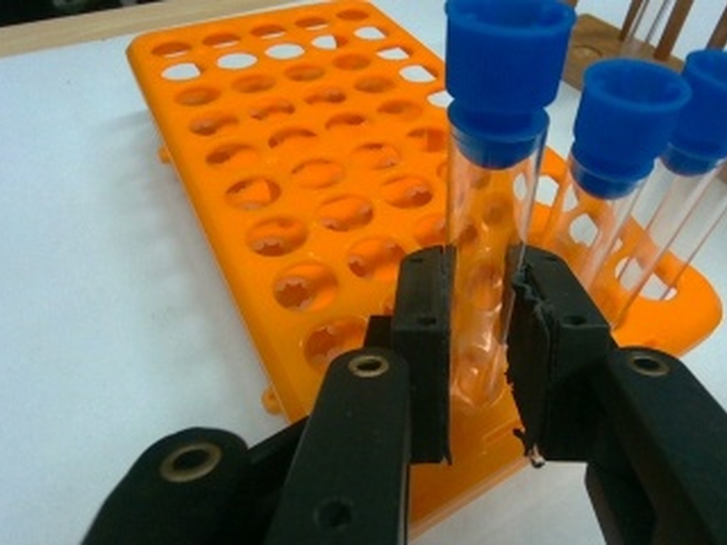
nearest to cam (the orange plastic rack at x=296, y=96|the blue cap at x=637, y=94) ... the blue cap
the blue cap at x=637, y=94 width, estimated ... 0.6 inches
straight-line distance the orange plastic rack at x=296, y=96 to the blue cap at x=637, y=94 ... 6.1 inches
